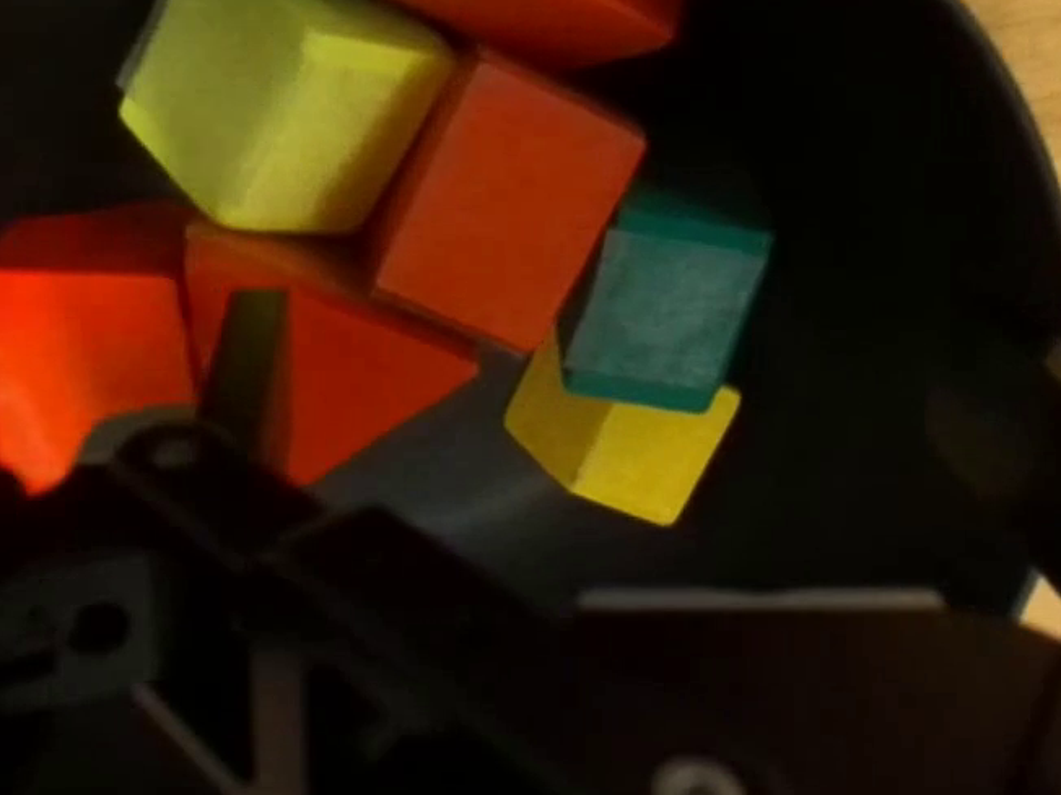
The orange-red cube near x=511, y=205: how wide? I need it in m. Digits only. 0.029
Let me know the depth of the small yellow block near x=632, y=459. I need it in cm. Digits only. 19.7
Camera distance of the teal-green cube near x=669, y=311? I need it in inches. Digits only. 6.9
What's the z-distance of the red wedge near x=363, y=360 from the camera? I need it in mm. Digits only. 166
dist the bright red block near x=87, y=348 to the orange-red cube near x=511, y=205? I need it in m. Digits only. 0.060
